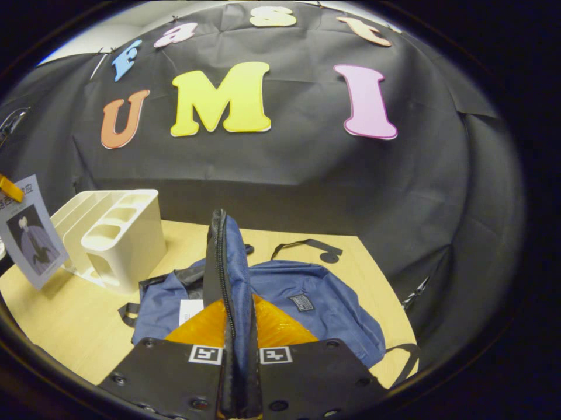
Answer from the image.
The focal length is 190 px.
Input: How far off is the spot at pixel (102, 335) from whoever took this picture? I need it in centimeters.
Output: 14.6
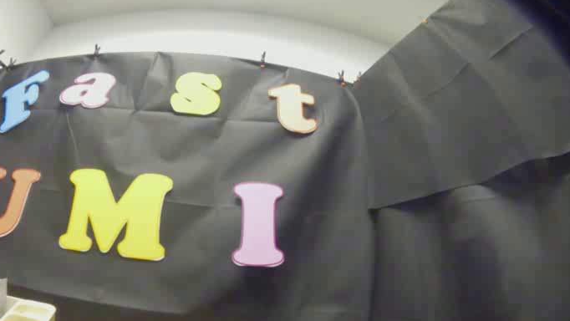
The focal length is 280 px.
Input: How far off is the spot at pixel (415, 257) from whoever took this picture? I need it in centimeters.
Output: 70.3
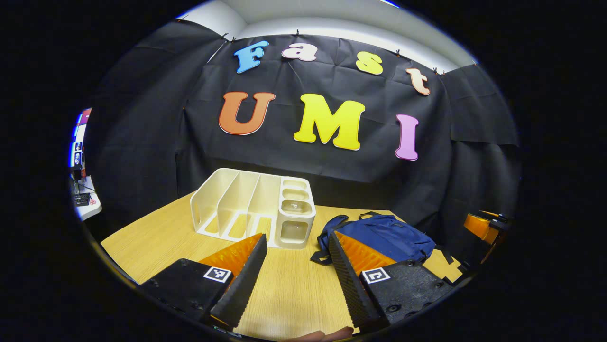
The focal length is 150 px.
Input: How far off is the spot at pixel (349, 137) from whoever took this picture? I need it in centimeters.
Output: 71.6
